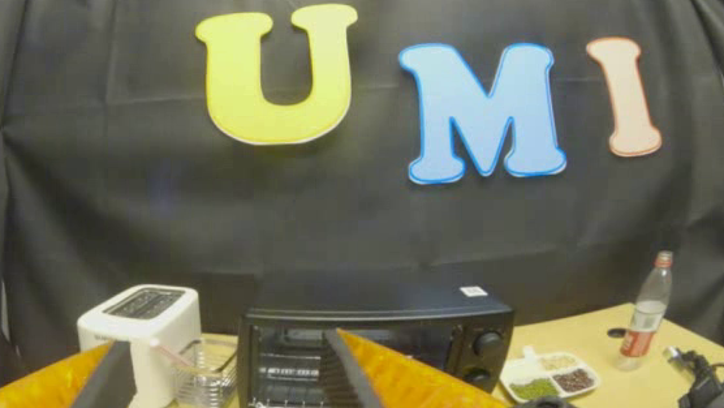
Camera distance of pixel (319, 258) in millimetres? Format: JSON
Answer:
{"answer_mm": 842}
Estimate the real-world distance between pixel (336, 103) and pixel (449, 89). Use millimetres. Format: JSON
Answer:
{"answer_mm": 253}
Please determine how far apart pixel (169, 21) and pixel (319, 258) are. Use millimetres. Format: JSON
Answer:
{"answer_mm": 716}
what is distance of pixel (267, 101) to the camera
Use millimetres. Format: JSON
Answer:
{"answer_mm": 829}
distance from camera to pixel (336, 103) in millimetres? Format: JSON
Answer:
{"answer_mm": 823}
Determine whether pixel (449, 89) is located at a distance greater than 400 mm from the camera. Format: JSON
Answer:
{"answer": true}
